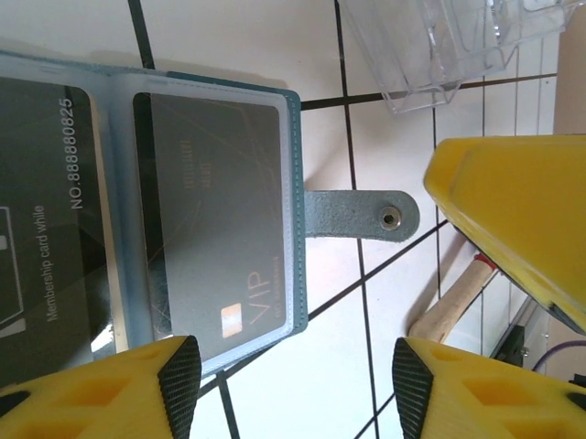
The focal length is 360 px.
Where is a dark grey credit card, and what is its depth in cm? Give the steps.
Location: (211, 153)
Opposite edges: (206, 100), (216, 356)
Size in pixels = sqrt((216 - 206)**2 + (356 - 100)**2) = 256 px
Physical size ~ 8.6 cm
Depth = focal length * physical size / size in pixels = 360 * 8.6 / 256 = 12.1 cm
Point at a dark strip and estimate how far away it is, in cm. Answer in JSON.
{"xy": [139, 23], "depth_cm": 10.9}
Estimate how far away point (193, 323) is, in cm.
12.0
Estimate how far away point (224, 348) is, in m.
0.129
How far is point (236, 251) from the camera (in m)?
0.130
